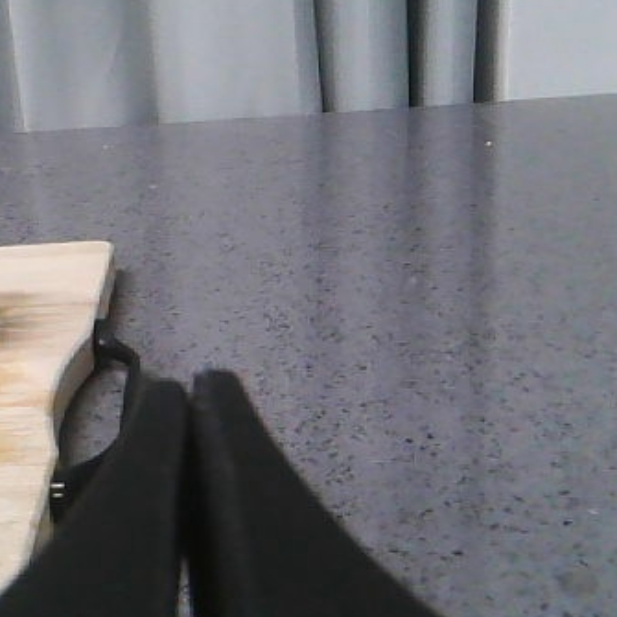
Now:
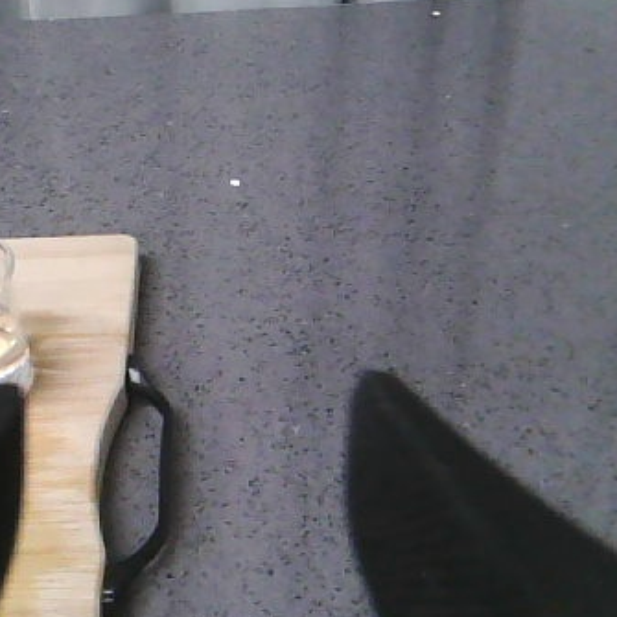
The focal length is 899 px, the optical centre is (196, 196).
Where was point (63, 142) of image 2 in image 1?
[46, 202]
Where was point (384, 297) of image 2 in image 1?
[366, 289]
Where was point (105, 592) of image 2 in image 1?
[56, 483]
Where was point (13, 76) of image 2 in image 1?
[2, 164]
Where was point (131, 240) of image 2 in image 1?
[107, 244]
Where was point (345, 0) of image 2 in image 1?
[325, 111]
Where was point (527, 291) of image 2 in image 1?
[514, 280]
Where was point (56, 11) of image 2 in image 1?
[48, 124]
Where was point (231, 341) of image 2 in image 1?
[206, 323]
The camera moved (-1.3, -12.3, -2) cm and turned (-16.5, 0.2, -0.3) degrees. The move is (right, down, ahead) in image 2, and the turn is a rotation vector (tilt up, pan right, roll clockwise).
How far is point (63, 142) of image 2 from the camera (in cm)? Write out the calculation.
Match in image 1: (46, 202)
Lens distortion: small
With the camera's turn undone = (46, 202) rotated by (16.5, -0.2, 0.3) degrees = (37, -65)
Disparity in y = -65 − 142 = -207 px
Pixels from centre = -65 − 196 = -261 px
Depth = (focal length × move down − pixels from centre × move ahead) ÷ disparity = (899 × (-12.3) − (-261) × (-2)) ÷ (-207) = (-11057.7 − 522) ÷ (-207) = -11579.7 ÷ (-207) = 55.9 cm
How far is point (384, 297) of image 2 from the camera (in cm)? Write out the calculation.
Match in image 1: (366, 289)
Lens distortion: small
With the camera's turn undone = (366, 289) rotated by (16.5, -0.2, 0.3) degrees = (365, 29)
Disparity in y = 29 − 297 = -268 px
Pixels from centre = 29 − 196 = -167 px
Depth = (focal length × move down − pixels from centre × move ahead) ÷ disparity = (899 × (-12.3) − (-167) × (-2)) ÷ (-268) = (-11057.7 − 334) ÷ (-268) = -11391.7 ÷ (-268) = 42.5 cm
